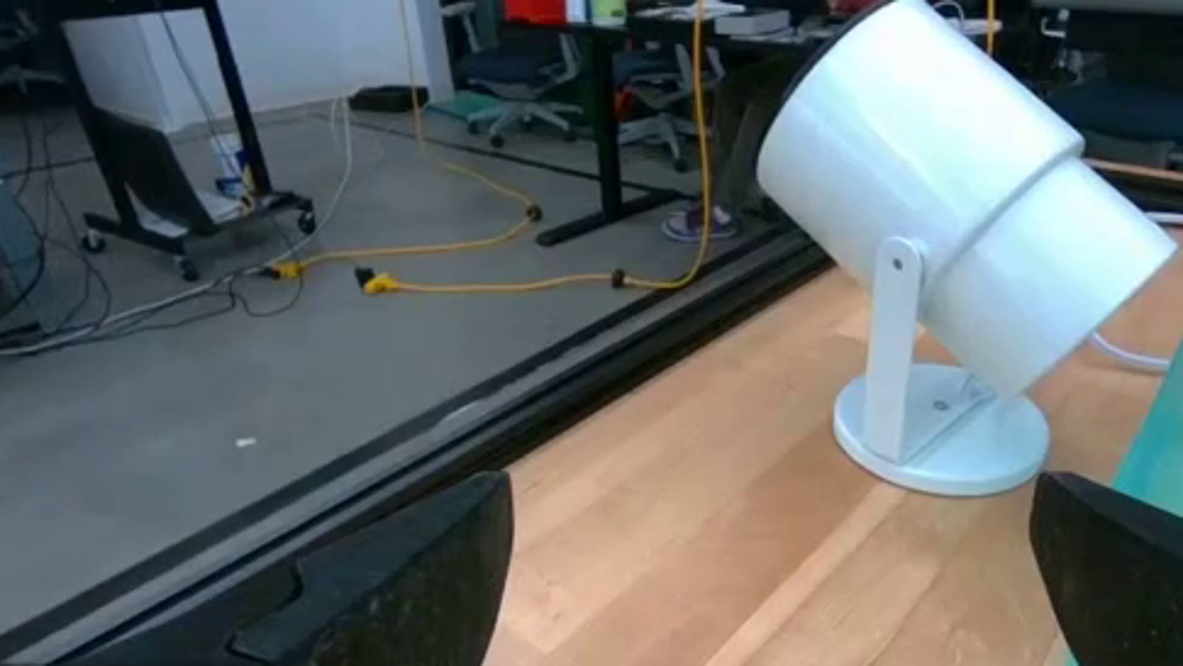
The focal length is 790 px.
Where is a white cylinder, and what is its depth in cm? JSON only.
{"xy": [913, 150], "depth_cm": 30.2}
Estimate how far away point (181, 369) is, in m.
1.840
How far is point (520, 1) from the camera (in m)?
2.305
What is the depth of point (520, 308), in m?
2.131
